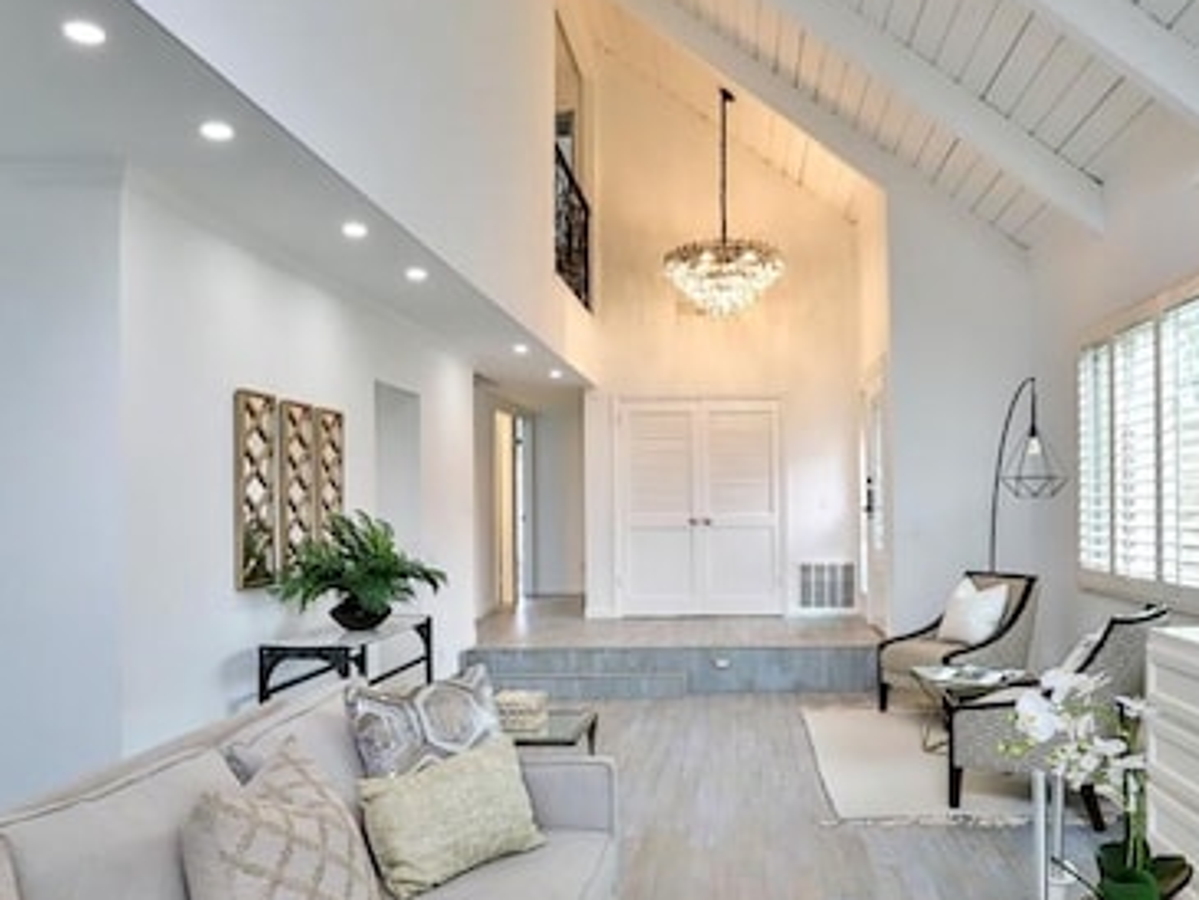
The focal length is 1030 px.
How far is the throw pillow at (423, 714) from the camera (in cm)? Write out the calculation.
Edge pixels: (351, 734), (497, 709)
Real span ≈ 37.5 cm
Apparent span = sqrt((497 - 351)^2 + (734 - 709)^2) = 148 px
Depth = focal length * real span / apparent span = 1030 * 37.5 / 148 = 261.0 cm
